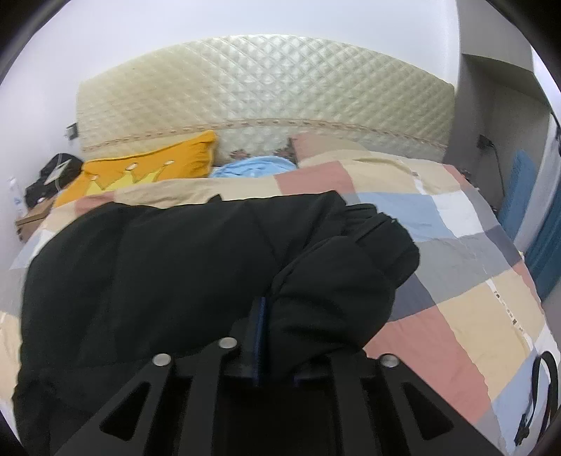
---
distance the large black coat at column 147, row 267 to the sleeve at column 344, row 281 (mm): 109
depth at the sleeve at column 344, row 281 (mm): 86
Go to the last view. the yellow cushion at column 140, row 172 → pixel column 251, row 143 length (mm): 403
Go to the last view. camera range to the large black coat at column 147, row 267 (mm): 112
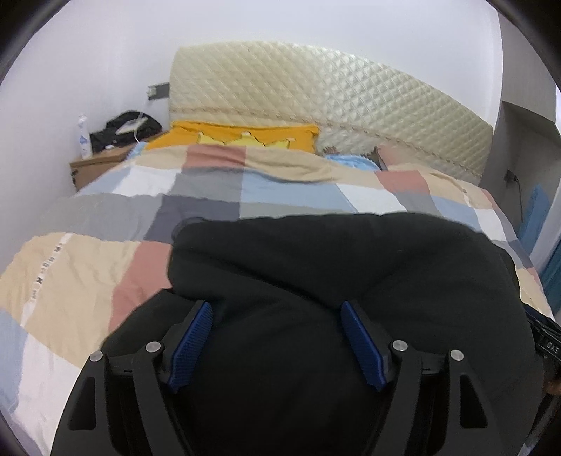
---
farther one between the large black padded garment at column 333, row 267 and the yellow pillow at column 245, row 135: yellow pillow
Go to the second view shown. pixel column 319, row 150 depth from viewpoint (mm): 870
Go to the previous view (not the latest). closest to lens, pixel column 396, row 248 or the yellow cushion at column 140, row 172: pixel column 396, row 248
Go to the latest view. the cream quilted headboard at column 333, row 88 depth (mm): 701
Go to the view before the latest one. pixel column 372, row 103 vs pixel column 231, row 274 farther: pixel column 372, row 103
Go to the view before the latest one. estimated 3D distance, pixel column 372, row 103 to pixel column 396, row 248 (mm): 803
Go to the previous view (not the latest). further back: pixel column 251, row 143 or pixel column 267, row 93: pixel column 251, row 143
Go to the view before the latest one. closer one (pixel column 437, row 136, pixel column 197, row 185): pixel column 197, row 185
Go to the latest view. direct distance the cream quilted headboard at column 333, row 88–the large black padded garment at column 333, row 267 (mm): 898
